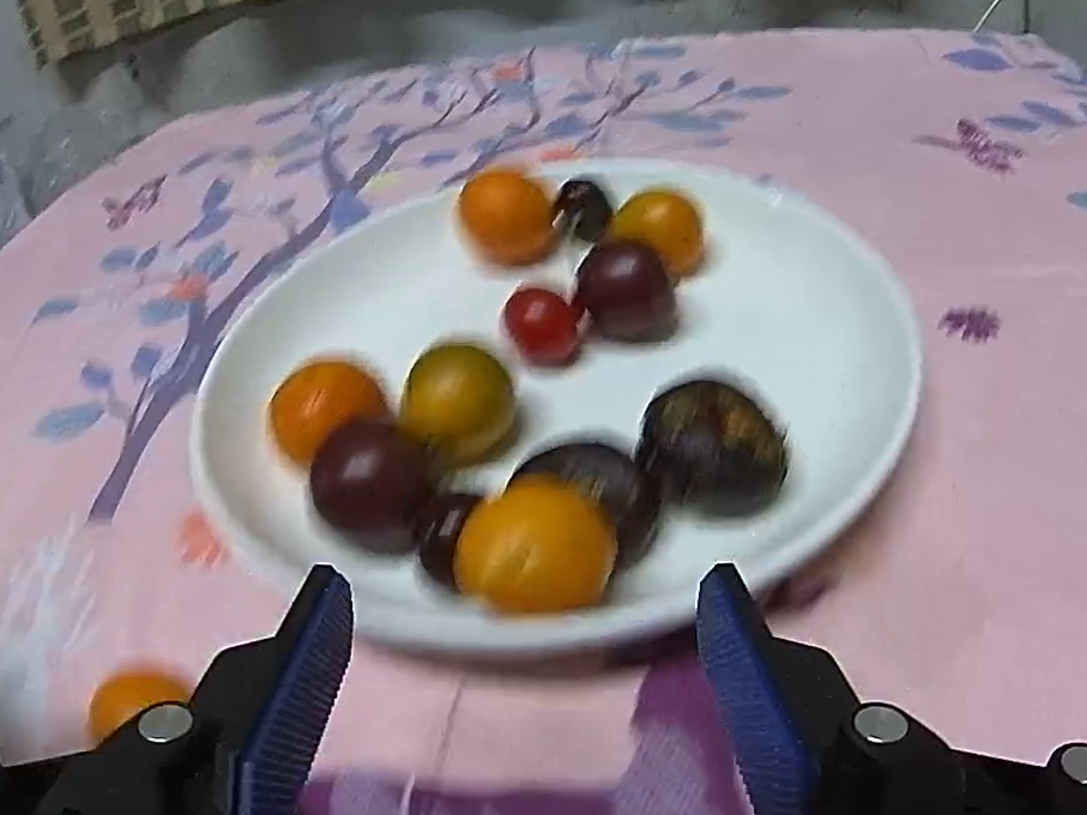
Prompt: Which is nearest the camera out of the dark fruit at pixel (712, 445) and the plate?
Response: dark fruit

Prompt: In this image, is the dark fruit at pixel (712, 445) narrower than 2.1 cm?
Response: no

